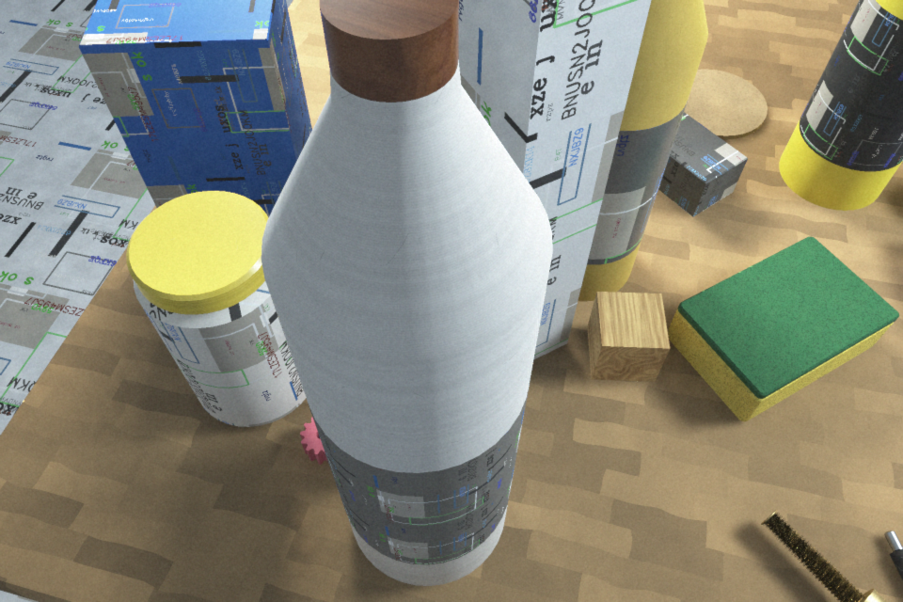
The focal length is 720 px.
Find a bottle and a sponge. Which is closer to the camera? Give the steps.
Bottle: pixel (410, 291), depth: about 18.4 cm
Sponge: pixel (779, 326), depth: about 43.5 cm
Depths: 18.4 < 43.5
Closer to the camera: bottle
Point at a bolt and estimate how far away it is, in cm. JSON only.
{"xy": [818, 563], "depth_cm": 37.4}
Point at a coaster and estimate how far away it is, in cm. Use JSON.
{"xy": [726, 104], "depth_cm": 60.2}
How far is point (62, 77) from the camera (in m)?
1.77
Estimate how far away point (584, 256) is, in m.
0.39
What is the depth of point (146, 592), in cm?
38.1
